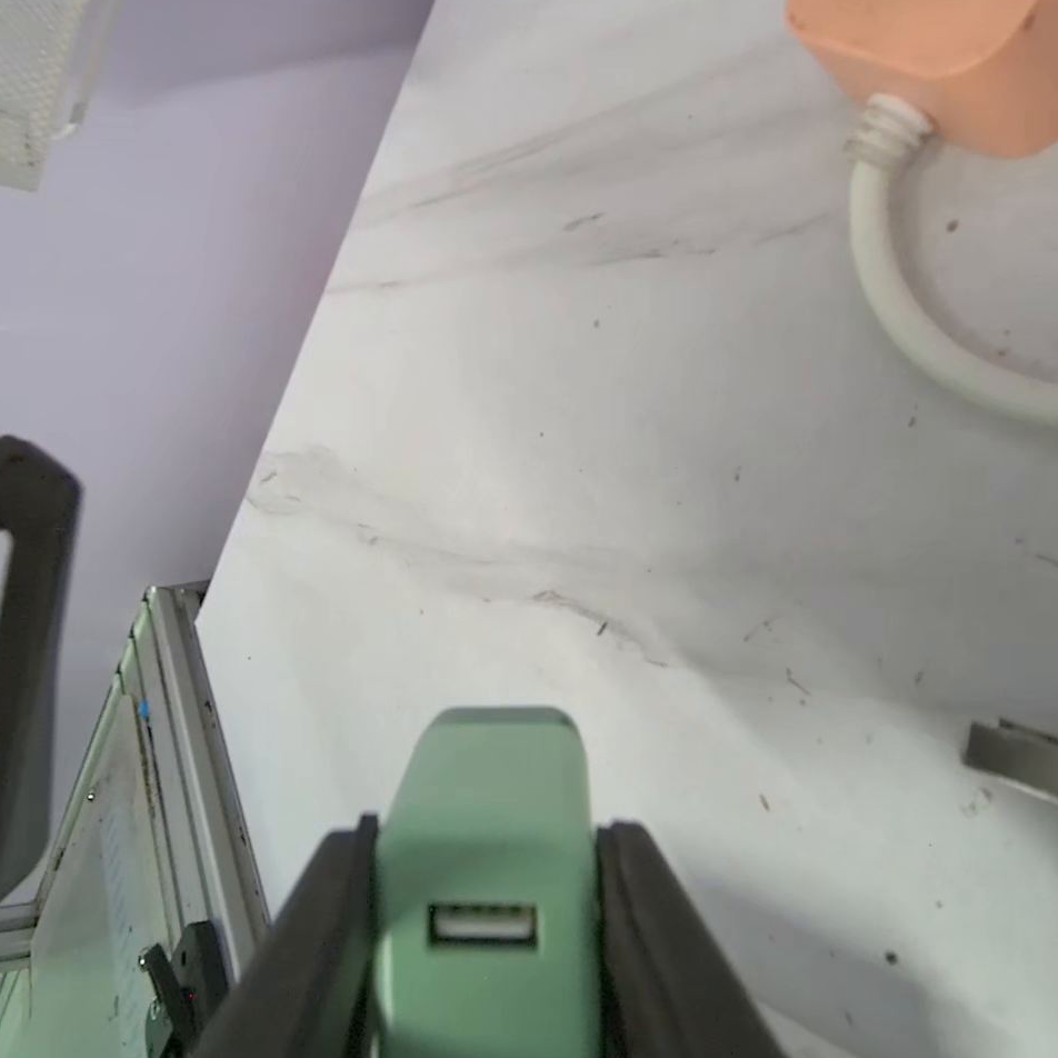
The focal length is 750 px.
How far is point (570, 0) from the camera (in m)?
0.26
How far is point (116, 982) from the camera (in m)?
0.41
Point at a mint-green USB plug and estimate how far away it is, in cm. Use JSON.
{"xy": [492, 771], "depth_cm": 9.7}
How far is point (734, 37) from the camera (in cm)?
20.0
